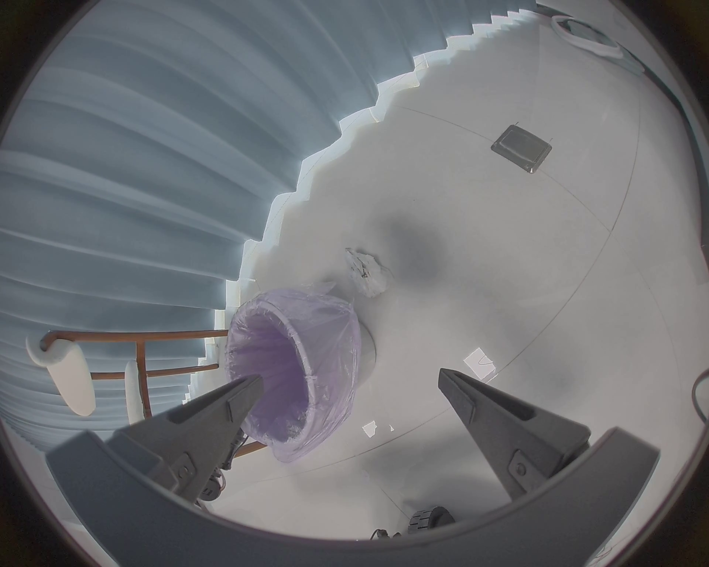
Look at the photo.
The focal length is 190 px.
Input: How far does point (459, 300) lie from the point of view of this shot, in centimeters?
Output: ~34.4 centimeters
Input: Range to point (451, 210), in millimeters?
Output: ~371 millimeters
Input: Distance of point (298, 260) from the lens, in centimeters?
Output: ~58.4 centimeters
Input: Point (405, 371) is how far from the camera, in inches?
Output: ~14.9 inches
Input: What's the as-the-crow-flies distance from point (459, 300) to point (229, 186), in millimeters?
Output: ~722 millimeters
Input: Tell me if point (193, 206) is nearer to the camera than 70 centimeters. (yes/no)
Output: Yes
